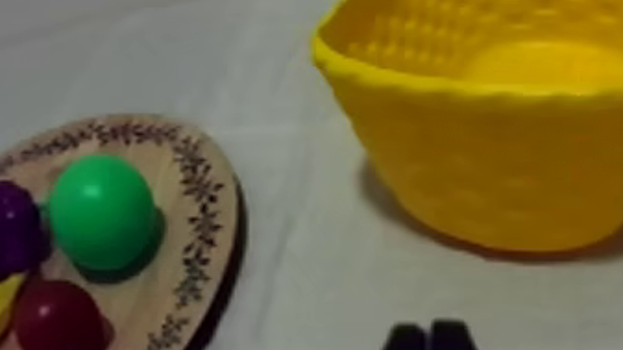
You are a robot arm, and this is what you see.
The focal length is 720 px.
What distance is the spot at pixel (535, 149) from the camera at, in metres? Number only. 0.280
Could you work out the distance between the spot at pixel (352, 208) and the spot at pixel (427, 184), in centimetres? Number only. 7.7
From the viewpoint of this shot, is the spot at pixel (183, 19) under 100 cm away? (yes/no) yes
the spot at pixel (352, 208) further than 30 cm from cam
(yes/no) yes
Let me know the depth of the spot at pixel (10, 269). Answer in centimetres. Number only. 40.4
